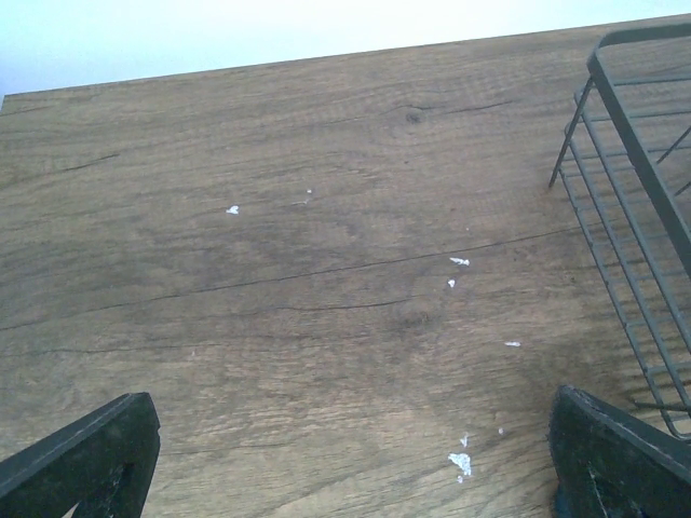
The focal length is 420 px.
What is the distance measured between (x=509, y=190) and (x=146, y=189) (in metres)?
0.302

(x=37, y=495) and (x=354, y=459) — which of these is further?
(x=354, y=459)

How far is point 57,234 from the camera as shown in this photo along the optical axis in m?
0.336

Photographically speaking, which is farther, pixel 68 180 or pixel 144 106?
pixel 144 106

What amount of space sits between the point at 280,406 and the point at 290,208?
15.2 centimetres

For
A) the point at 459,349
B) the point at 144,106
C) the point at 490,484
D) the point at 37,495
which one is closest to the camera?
the point at 37,495

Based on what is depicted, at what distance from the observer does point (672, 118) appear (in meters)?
0.377

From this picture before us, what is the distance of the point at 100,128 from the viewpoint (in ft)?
1.248

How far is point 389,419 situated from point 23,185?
0.357m

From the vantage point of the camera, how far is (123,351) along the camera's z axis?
0.972 ft

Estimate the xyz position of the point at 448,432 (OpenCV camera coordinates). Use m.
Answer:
(0.064, 0.110, 0.272)

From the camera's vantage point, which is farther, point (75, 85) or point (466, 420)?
point (75, 85)

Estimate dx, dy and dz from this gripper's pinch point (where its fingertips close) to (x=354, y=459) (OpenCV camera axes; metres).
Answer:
(0.002, 0.090, 0.171)

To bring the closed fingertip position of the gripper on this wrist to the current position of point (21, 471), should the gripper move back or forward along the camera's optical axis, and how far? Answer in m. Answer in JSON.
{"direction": "back", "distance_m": 0.035}

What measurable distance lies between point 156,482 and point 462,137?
349 mm

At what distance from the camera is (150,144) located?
0.373 m

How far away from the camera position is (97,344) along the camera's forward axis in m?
0.298

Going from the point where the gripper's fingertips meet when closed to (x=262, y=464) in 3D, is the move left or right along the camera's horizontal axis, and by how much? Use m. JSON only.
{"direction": "left", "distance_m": 0.056}

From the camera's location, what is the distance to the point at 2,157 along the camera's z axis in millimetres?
368

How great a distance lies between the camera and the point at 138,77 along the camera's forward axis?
406 mm

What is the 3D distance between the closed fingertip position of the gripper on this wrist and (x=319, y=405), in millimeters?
195

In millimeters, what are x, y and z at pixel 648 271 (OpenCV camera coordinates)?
(226, 7, 317)

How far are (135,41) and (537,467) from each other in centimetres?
46.3

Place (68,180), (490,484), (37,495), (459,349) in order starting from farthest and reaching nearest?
(68,180), (459,349), (490,484), (37,495)

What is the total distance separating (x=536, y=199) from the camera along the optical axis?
13.53 inches

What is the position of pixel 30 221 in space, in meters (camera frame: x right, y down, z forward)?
(-0.260, -0.033, 0.341)

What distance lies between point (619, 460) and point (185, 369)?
0.900ft
